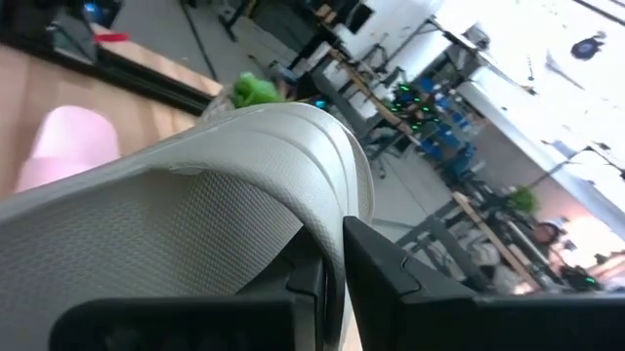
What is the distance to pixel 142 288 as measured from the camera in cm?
12.2

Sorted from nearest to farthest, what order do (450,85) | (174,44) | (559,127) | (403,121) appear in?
1. (174,44)
2. (403,121)
3. (559,127)
4. (450,85)

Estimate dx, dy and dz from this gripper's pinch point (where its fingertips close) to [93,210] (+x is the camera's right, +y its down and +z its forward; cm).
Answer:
(-8.6, -0.6, 0.0)

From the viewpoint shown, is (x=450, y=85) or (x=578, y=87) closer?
(x=578, y=87)

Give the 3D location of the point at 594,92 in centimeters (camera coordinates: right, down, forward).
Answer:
(332.5, -96.0, 370.6)

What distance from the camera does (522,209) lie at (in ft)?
8.126

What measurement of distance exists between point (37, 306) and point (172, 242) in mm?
45

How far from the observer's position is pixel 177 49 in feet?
9.468

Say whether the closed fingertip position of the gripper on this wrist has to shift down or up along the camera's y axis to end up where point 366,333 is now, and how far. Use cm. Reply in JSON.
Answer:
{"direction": "down", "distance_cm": 2.2}

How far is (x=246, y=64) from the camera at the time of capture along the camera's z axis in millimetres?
3832

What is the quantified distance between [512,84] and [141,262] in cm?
524.5

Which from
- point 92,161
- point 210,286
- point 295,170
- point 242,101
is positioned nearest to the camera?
point 295,170

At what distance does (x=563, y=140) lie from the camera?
401.5cm

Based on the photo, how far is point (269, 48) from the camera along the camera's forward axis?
4575mm

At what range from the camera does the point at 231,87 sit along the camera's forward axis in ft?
1.656

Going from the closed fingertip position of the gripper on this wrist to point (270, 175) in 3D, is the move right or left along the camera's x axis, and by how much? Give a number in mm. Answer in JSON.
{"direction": "left", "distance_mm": 23}

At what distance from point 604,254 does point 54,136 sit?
197.44 inches

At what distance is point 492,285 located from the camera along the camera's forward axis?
2.492 metres

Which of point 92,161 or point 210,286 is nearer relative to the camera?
point 210,286

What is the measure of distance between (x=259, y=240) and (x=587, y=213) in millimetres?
4971

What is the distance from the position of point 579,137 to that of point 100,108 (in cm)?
499.6

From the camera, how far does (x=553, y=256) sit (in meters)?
2.655

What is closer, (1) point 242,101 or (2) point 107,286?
(2) point 107,286

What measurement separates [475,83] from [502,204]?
261.4cm

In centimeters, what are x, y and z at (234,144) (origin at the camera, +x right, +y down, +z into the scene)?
(-2.6, -1.0, 10.8)

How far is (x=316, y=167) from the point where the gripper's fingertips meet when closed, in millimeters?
24

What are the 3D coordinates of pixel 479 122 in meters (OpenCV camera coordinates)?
(2.550, -0.783, 4.821)
